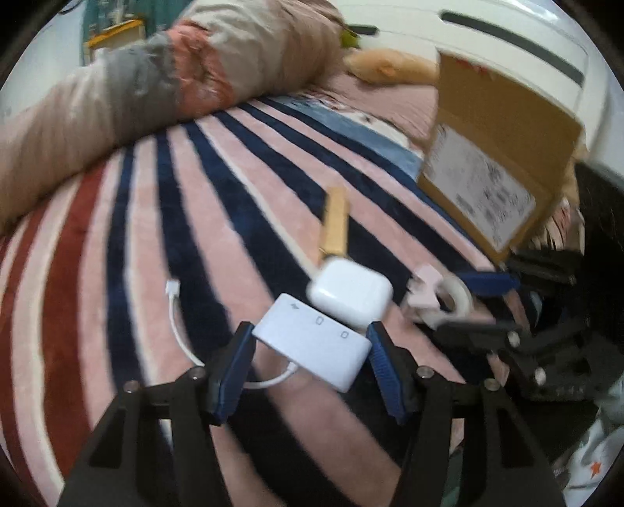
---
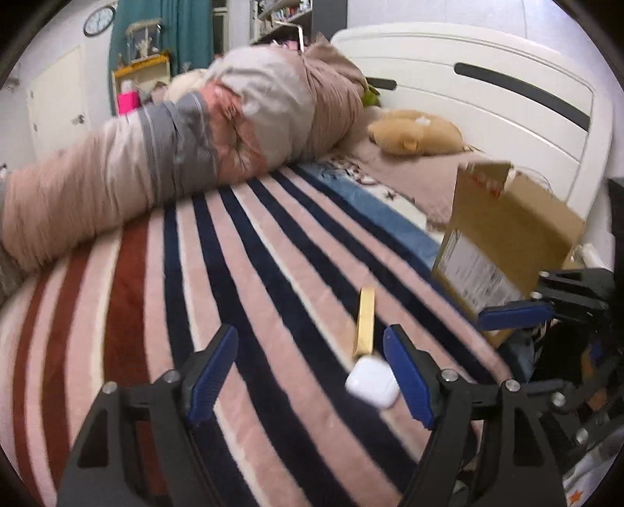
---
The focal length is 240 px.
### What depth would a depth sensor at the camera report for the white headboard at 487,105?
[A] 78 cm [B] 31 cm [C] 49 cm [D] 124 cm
[C] 49 cm

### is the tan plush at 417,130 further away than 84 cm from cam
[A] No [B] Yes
[A] No

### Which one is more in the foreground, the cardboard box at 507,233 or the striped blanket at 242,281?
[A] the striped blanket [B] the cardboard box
[B] the cardboard box

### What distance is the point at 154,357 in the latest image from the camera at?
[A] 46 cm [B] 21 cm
[B] 21 cm

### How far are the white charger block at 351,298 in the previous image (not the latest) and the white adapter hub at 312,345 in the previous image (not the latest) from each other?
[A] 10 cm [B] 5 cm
[B] 5 cm

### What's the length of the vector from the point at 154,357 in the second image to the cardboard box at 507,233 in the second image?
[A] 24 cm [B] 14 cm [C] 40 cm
[C] 40 cm

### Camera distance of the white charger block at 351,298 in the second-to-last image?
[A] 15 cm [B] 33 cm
[A] 15 cm

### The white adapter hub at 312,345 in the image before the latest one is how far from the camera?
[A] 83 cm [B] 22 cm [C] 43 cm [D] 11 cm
[D] 11 cm

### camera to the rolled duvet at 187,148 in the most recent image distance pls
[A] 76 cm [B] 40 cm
[B] 40 cm

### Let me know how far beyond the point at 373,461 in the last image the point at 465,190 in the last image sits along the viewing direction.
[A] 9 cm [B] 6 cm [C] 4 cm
[B] 6 cm

